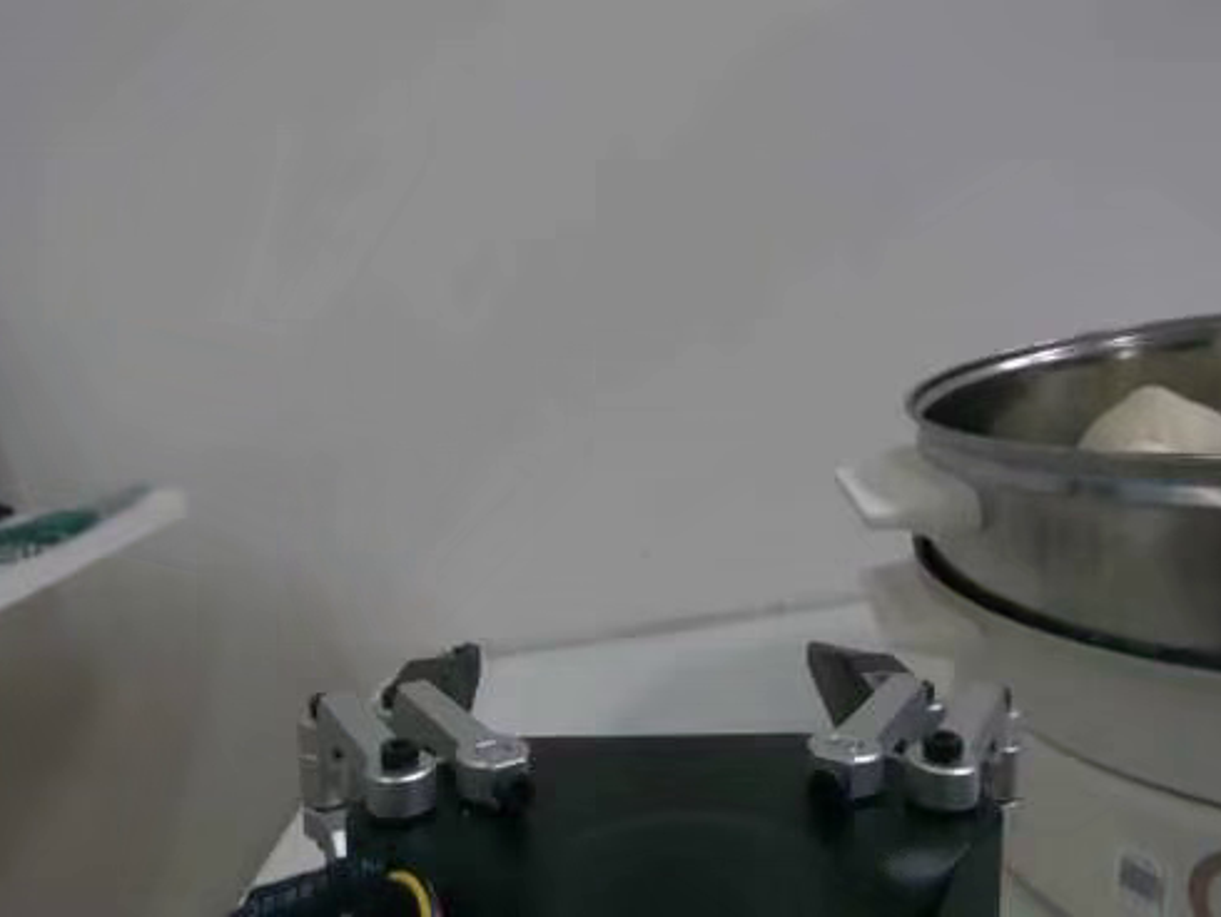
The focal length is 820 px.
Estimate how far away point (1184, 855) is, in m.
0.294
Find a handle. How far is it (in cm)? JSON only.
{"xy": [903, 494], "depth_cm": 35.0}
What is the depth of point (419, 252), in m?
0.658
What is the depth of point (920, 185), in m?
0.620
